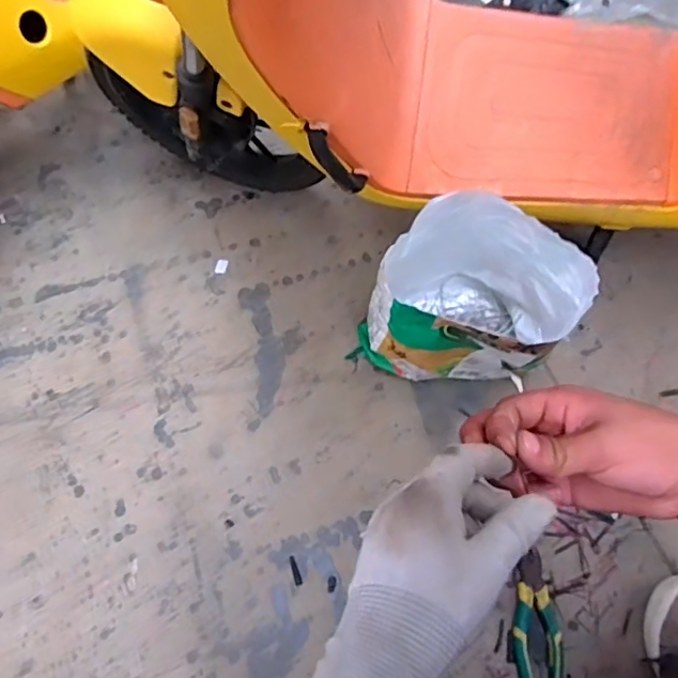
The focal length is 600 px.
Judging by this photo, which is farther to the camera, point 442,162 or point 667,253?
point 667,253

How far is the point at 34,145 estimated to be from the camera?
115.8cm

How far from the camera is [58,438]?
0.882m

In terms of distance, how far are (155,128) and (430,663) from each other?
0.941 meters

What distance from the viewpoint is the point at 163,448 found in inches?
34.44

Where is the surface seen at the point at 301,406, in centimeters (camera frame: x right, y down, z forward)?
(-5.7, 10.3, 90.3)

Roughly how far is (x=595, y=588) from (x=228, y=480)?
51.7cm

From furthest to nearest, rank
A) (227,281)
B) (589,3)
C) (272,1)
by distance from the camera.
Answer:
(589,3), (227,281), (272,1)

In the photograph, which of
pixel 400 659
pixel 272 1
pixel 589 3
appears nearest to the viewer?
pixel 400 659

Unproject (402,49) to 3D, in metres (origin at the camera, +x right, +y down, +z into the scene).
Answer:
(0.080, -0.365, 0.782)

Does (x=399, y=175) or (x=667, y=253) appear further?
(x=667, y=253)

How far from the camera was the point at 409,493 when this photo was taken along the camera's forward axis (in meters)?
0.326

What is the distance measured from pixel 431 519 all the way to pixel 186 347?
0.709 m

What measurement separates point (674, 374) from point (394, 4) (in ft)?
2.233

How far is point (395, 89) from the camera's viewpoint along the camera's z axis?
30.35 inches

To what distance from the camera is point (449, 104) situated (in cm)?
81.9

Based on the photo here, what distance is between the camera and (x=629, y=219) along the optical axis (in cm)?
81.9

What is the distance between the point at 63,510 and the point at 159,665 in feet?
0.826

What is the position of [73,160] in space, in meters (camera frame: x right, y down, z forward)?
(-0.493, -0.329, 1.139)

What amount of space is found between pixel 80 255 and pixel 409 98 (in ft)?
1.968

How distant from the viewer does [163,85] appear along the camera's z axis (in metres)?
0.824

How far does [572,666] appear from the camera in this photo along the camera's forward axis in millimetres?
740

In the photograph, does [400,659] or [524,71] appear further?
[524,71]
